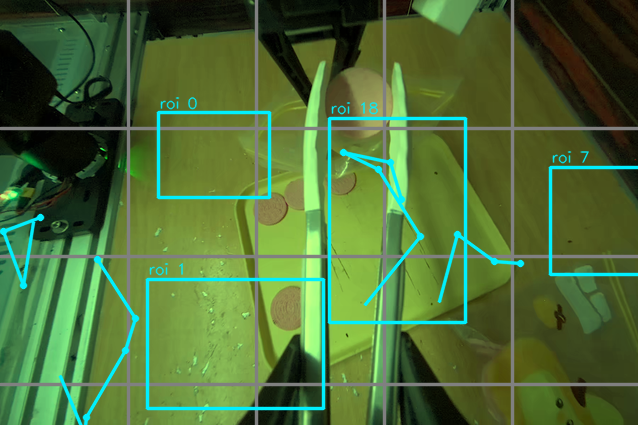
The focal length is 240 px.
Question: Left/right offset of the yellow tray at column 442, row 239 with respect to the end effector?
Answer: Right 12.4 centimeters.

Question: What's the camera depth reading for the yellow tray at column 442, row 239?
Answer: 30.9 centimeters.

